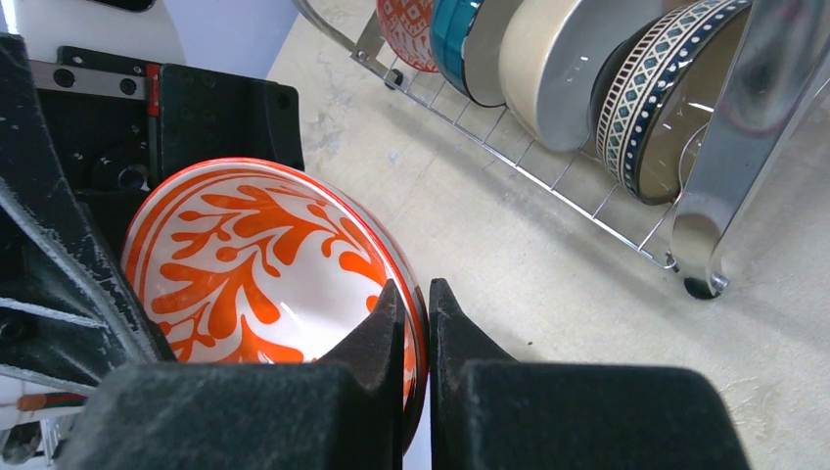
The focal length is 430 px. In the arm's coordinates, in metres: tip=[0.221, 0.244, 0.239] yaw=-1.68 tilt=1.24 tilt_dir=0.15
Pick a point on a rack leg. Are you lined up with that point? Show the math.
Rack leg: at (779, 70)
Where the gripper would land if lowered vertically: (599, 323)
Gap right in the picture ≈ 0.108 m
Gap up in the picture ≈ 0.045 m
Picture right, in the arm's axes = (cos(yaw), sin(yaw)) = (cos(-1.68), sin(-1.68)) = (-0.109, -0.994)
Picture up, in the arm's axes = (-sin(yaw), cos(yaw)) = (0.994, -0.109)
Move = gap right × picture right + gap up × picture up = 0.108 × (-0.109, -0.994) + 0.045 × (0.994, -0.109) = (0.033, -0.112) m
Target = tip + move = (0.221, 0.244) + (0.033, -0.112) = (0.254, 0.132) m
Distance to move = √(0.033² + (-0.112)²) = 0.117 m
Lined up (within 0.02 m)? 0.117 ≥ 0.02, so no
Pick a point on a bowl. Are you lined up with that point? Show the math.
Bowl: at (260, 259)
Where the gripper would land if lowered vertically: (599, 323)
Gap right in the picture ≈ -0.062 m
Gap up in the picture ≈ 0.013 m
Picture right, in the arm's axes = (cos(yaw), sin(yaw)) = (cos(-1.68), sin(-1.68)) = (-0.109, -0.994)
Picture up, in the arm's axes = (-sin(yaw), cos(yaw)) = (0.994, -0.109)
Move = gap right × picture right + gap up × picture up = -0.062 × (-0.109, -0.994) + 0.013 × (0.994, -0.109) = (0.020, 0.060) m
Target = tip + move = (0.221, 0.244) + (0.020, 0.060) = (0.241, 0.304) m
Distance to move = √(0.020² + 0.060²) = 0.063 m
Lined up (within 0.02 m)? 0.063 ≥ 0.02, so no
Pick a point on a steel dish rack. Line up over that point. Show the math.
Steel dish rack: at (681, 232)
Where the gripper would land if lowered vertically: (599, 323)
Gap right in the picture ≈ 0.076 m
Gap up in the picture ≈ 0.026 m
Picture right, in the arm's axes = (cos(yaw), sin(yaw)) = (cos(-1.68), sin(-1.68)) = (-0.109, -0.994)
Picture up, in the arm's axes = (-sin(yaw), cos(yaw)) = (0.994, -0.109)
Move = gap right × picture right + gap up × picture up = 0.076 × (-0.109, -0.994) + 0.026 × (0.994, -0.109) = (0.018, -0.078) m
Target = tip + move = (0.221, 0.244) + (0.018, -0.078) = (0.239, 0.166) m
Distance to move = √(0.018² + (-0.078)²) = 0.080 m
Lined up before moving (within 0.02 m)? 0.080 ≥ 0.02, so no
